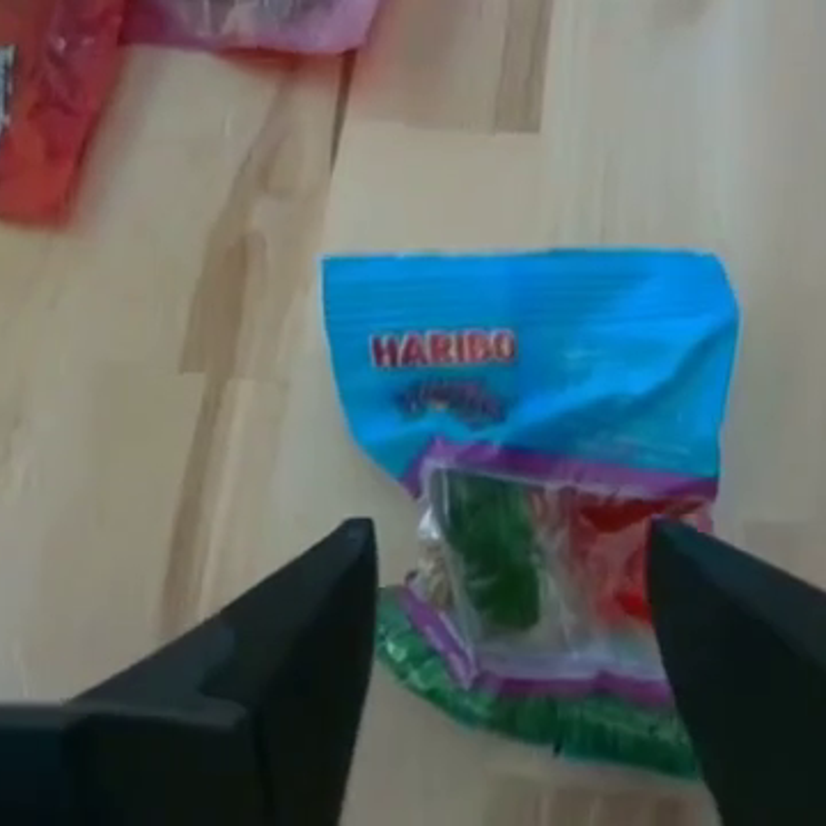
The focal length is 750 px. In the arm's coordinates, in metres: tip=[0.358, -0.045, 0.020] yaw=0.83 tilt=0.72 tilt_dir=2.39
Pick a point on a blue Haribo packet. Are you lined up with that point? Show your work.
Blue Haribo packet: at (533, 391)
Going straight down, the gripper lands at: (515, 549)
Error right in the picture ≈ 0.003 m
Error up in the picture ≈ 0.023 m
Picture right, in the arm's axes = (cos(yaw), sin(yaw)) = (cos(0.83), sin(0.83)) = (0.675, 0.738)
Picture up, in the arm's axes = (-sin(yaw), cos(yaw)) = (-0.738, 0.675)
Move = error right × picture right + error up × picture up = 0.003 × (0.675, 0.738) + 0.023 × (-0.738, 0.675) = (-0.015, 0.018) m
New position = tip + move = (0.358, -0.045) + (-0.015, 0.018) = (0.343, -0.027) m
Distance to move = √((-0.015)² + 0.018²) = 0.023 m
Lined up (within 0.02 m)? 0.023 ≥ 0.02, so no
